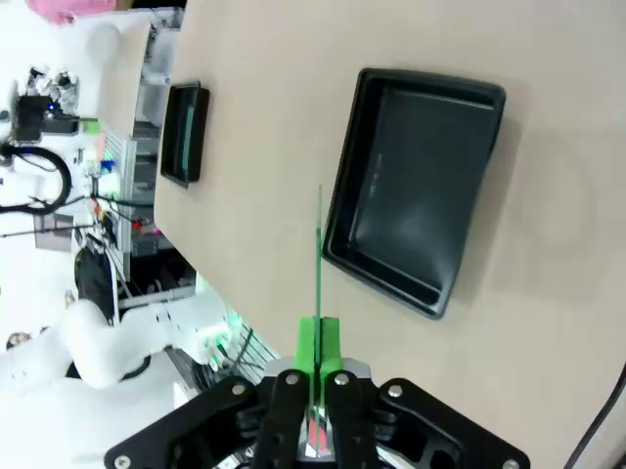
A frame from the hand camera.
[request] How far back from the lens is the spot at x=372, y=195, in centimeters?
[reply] 33.8 centimeters or so.
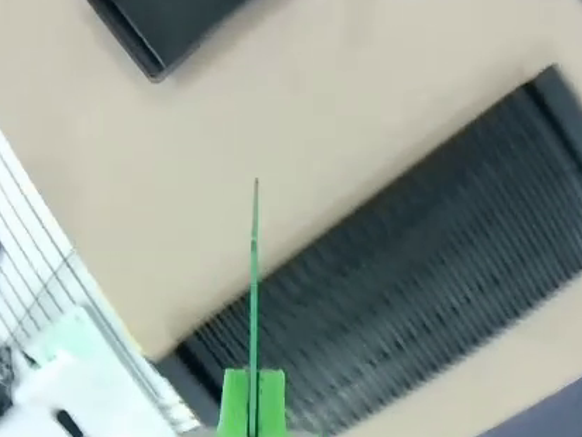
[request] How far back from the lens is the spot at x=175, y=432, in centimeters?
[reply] 69.4 centimeters or so.
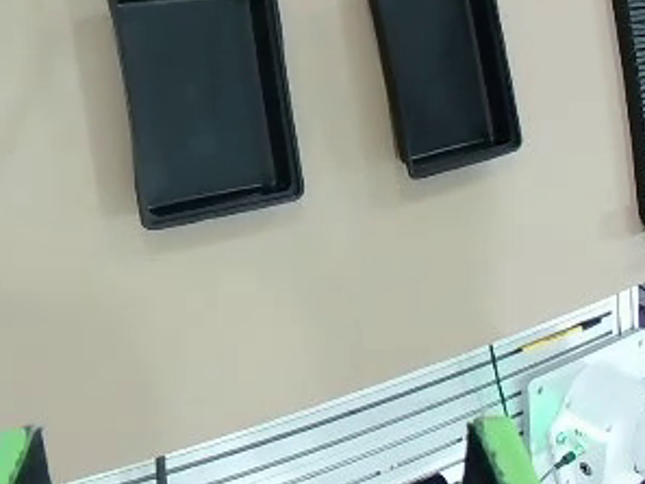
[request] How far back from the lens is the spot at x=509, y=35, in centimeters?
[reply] 76.2 centimeters or so.
